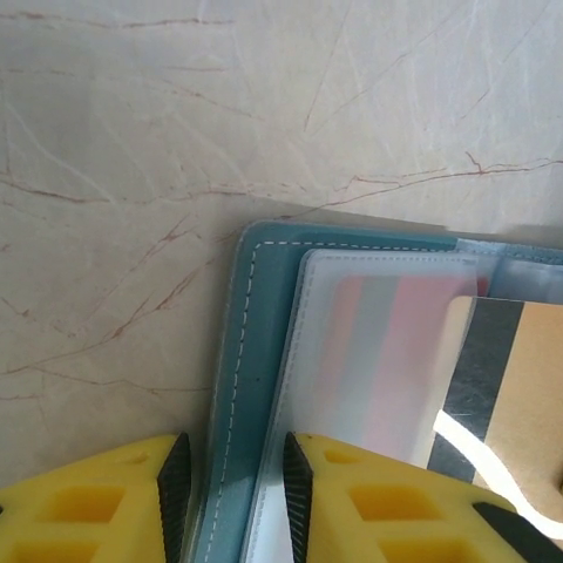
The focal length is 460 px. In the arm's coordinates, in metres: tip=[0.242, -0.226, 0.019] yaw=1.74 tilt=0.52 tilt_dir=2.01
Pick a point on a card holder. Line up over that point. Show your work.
Card holder: pixel (233, 387)
Spot straight below the gripper: (236, 457)
Offset right in the image ≈ -0.001 m
Offset up in the image ≈ 0.016 m
Image right, in the arm's axes = (cos(yaw), sin(yaw)) = (cos(1.74), sin(1.74)) = (-0.168, 0.986)
Image up, in the arm's axes = (-sin(yaw), cos(yaw)) = (-0.986, -0.168)
Move = offset right * image right + offset up * image up = -0.001 * (-0.168, 0.986) + 0.016 * (-0.986, -0.168) = (-0.016, -0.004) m
Goal = tip + move = (0.242, -0.226) + (-0.016, -0.004) = (0.226, -0.230) m
Distance to move = sqrt((-0.016)^2 + (-0.004)^2) = 0.016 m
Lined up before the move (within 0.02 m)? 0.016 < 0.02, so yes
